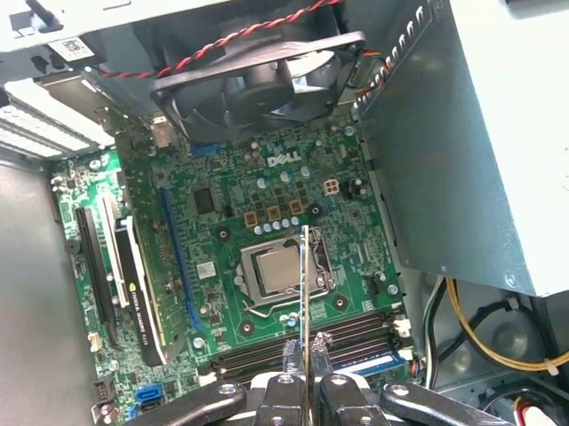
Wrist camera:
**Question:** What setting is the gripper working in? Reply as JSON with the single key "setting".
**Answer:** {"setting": "inside an open computer case"}

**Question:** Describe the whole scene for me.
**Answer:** The camera looks down into an open metal case holding a green circuit board, with a square silver chip in a metal frame near the middle. A black fan sits at the top, a large grey metal box is on the right, and loose cables run along the lower right. A dark gripper reaches in from the bottom edge, in front of a row of long memory slots.

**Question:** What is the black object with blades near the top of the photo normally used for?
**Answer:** It is a fan, used to move air and keep the parts of a computer cool.

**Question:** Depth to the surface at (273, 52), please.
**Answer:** About 0.141 m.

